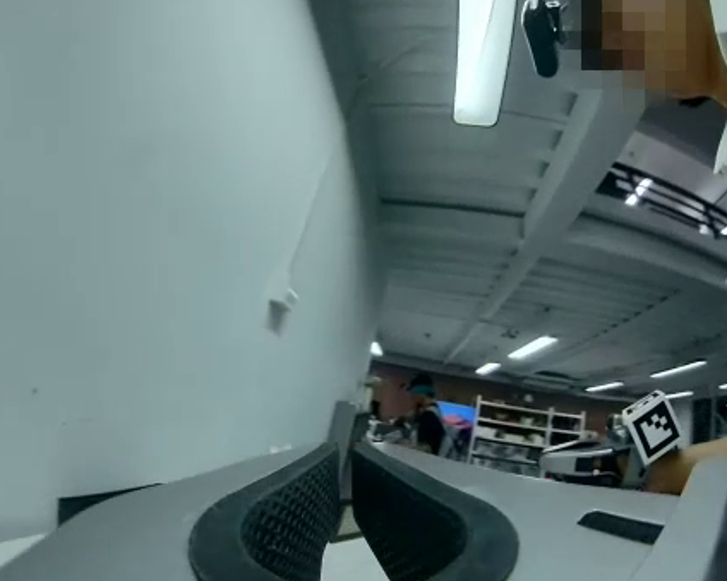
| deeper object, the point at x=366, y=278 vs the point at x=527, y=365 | The point at x=527, y=365 |
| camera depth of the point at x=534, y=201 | 1.6 meters |
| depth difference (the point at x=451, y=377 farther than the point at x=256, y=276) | 3.9 meters |
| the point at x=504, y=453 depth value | 4.2 meters |
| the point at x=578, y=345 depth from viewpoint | 3.4 meters |
